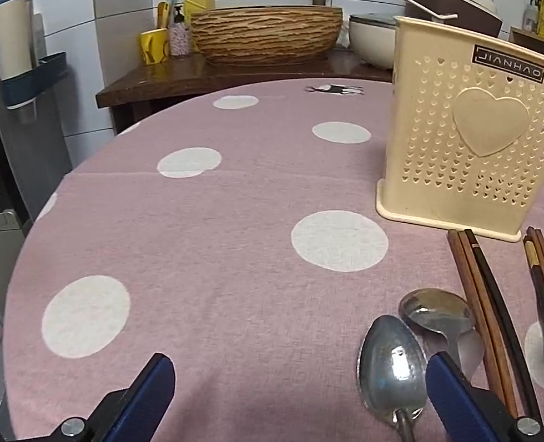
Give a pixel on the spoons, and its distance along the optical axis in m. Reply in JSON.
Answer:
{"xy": [391, 374], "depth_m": 0.142}

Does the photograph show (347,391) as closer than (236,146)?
Yes

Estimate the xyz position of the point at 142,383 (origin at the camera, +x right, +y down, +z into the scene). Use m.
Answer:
(-0.039, 0.046, 0.087)

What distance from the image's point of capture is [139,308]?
200mm

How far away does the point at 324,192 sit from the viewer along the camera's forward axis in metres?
0.296

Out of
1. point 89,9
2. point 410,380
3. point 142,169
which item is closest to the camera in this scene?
point 410,380

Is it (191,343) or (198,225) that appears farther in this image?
(198,225)

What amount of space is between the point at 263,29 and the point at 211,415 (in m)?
0.709

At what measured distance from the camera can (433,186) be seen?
23.7cm

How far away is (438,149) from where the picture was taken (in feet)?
0.720

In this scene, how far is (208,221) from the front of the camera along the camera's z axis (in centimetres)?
26.9

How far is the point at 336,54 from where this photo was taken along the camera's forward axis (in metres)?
0.873

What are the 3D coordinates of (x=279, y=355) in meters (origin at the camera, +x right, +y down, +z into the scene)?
(0.003, 0.071, 0.172)

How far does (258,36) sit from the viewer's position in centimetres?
66.0

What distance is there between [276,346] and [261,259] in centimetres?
7.0

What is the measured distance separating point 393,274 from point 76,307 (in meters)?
0.218

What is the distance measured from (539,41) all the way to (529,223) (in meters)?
1.170

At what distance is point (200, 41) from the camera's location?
0.733 m
